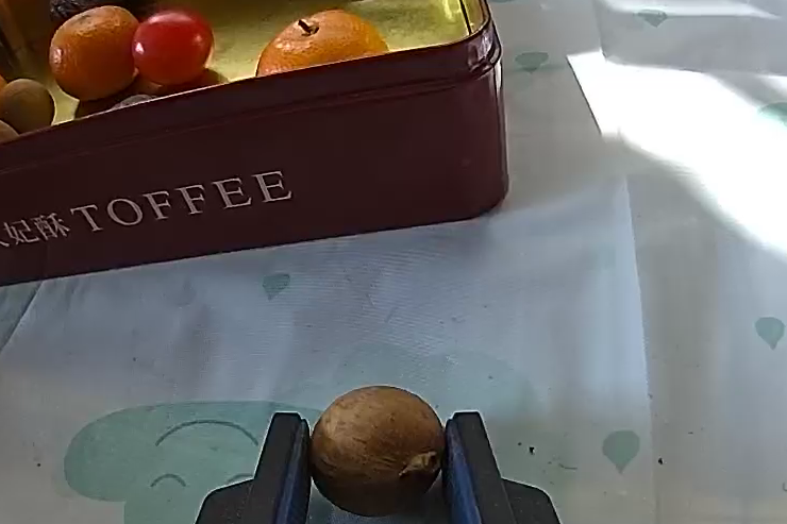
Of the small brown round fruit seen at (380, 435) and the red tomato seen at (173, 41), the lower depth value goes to the small brown round fruit.
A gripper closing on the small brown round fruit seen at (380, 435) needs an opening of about 2.3 centimetres.
